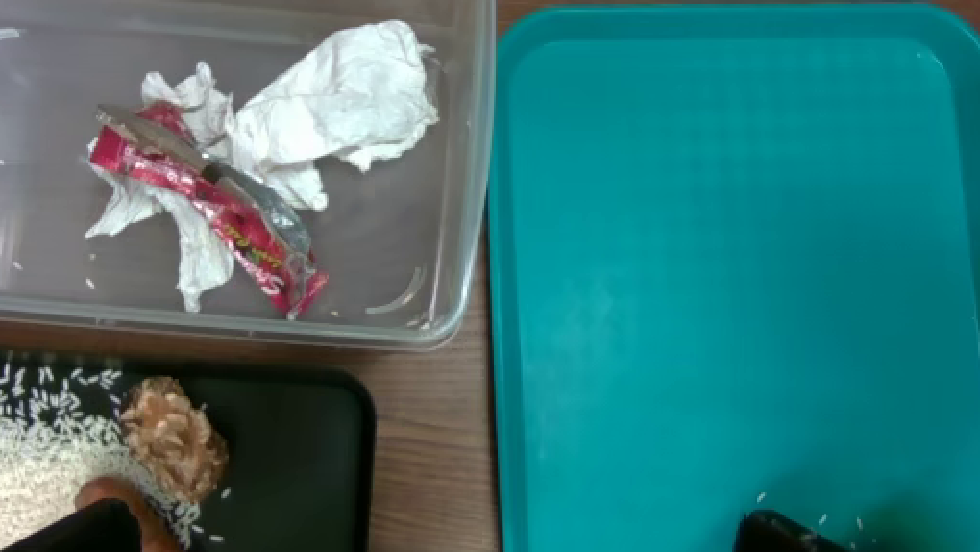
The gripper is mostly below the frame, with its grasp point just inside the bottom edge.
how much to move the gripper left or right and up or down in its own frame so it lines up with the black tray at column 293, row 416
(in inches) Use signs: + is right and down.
-3.2, 5.1
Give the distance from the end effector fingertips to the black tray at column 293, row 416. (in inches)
10.4
